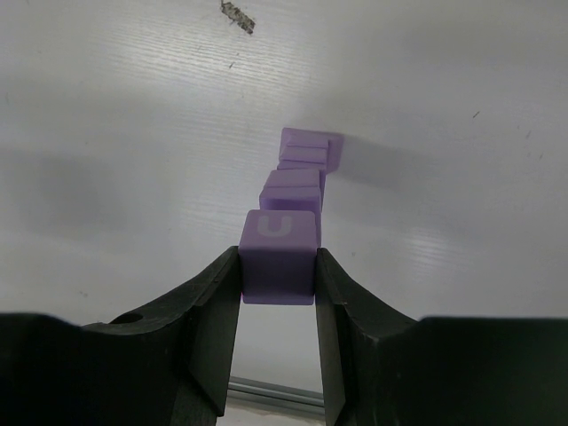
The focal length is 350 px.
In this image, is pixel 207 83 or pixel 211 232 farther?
pixel 211 232

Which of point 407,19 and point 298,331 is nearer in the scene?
point 407,19

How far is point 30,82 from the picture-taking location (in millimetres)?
305

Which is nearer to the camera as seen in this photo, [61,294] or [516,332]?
[516,332]

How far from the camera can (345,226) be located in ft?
1.083

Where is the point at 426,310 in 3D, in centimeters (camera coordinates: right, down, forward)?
(13.9, 10.3, 35.7)

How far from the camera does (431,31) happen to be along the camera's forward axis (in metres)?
0.261

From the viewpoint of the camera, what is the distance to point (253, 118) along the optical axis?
0.299 metres

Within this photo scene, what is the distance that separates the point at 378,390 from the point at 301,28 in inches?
10.86

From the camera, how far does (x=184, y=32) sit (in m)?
0.278

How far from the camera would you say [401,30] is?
0.862 feet

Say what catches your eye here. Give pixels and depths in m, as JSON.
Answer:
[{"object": "tower", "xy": [297, 177], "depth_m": 0.192}]

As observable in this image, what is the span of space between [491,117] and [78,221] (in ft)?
1.309

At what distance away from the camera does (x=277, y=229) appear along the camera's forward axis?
145mm

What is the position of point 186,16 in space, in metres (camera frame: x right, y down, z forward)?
(-0.083, -0.154, 0.273)

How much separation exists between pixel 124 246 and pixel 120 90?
0.157 metres

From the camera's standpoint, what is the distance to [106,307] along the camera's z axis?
0.398 metres

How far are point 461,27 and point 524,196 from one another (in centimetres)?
15.4
